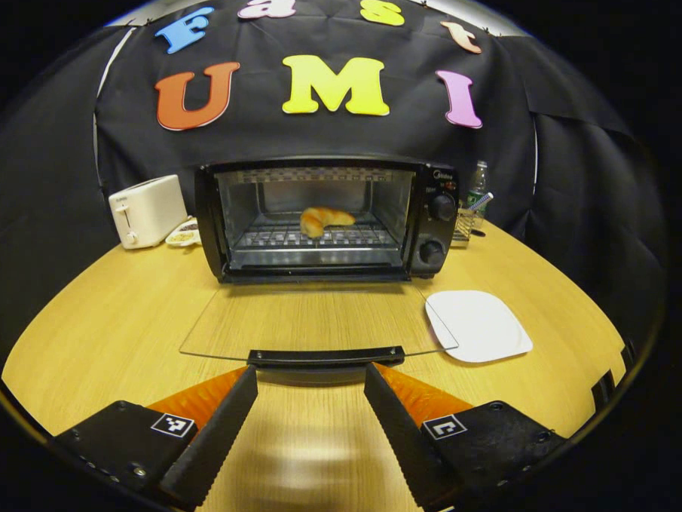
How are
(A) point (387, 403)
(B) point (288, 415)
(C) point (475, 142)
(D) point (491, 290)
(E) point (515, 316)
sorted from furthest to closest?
(C) point (475, 142), (D) point (491, 290), (E) point (515, 316), (B) point (288, 415), (A) point (387, 403)

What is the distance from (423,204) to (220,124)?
67.1cm

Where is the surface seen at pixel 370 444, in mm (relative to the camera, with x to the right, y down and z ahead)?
(29, 168, 134)

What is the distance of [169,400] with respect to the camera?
0.07 meters

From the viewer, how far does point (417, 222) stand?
0.30 meters

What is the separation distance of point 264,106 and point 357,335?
74.4cm

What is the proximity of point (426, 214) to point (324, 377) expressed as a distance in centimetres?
24.5

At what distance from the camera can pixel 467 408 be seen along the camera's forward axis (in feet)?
0.26

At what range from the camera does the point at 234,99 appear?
1.778 feet

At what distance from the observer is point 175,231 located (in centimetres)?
47.0

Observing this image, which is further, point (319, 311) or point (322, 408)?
point (319, 311)

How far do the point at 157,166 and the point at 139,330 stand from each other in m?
0.67

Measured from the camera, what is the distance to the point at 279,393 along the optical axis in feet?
0.58

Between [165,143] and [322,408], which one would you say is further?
[165,143]

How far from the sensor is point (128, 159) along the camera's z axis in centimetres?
51.4

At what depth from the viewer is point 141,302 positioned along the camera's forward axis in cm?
25.9

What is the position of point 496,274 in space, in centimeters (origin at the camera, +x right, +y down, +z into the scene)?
(29.0, 3.5, 38.0)

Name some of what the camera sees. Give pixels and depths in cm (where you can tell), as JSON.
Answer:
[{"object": "oven door handle", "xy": [325, 358]}, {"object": "open oven", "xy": [321, 216], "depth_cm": 37.6}]
